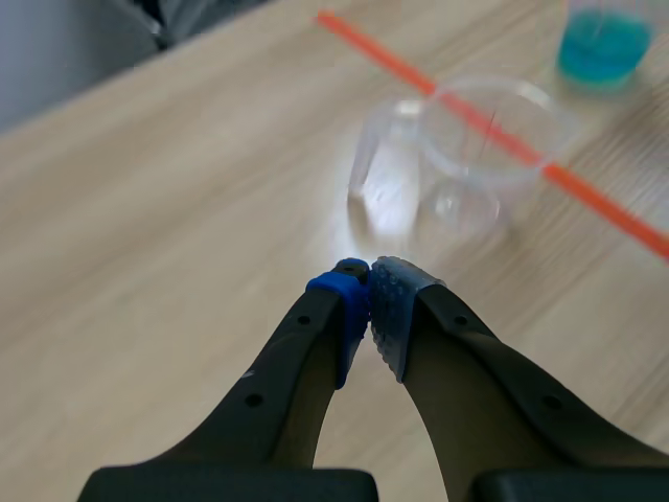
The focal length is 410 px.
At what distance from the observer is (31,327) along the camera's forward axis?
0.314 m

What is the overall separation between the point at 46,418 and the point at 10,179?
0.802 feet

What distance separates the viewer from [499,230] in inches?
13.20

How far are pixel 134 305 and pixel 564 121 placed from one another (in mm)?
419

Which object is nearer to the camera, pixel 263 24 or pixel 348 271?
pixel 348 271

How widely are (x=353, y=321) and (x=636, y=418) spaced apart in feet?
0.862

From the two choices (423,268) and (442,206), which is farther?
(442,206)

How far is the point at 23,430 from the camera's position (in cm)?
27.7

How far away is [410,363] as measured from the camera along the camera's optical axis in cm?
9.5

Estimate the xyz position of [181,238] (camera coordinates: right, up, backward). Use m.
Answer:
(-0.133, 0.017, -0.347)

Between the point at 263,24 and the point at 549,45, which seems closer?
the point at 549,45

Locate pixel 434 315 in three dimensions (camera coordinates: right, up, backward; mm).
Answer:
(19, -11, -82)

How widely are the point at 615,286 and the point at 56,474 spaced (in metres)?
0.410

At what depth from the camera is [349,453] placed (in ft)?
0.855

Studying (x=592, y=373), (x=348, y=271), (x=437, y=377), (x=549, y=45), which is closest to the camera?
(x=437, y=377)

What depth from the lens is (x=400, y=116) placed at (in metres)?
0.406

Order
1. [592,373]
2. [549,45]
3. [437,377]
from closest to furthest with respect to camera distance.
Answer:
[437,377] < [592,373] < [549,45]

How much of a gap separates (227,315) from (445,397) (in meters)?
0.255

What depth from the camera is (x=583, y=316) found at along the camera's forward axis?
0.972 feet

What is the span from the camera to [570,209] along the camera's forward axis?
1.122 feet

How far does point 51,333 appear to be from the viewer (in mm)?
311

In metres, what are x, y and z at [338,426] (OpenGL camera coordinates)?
(0.000, -0.109, -0.269)

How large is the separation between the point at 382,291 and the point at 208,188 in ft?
1.006
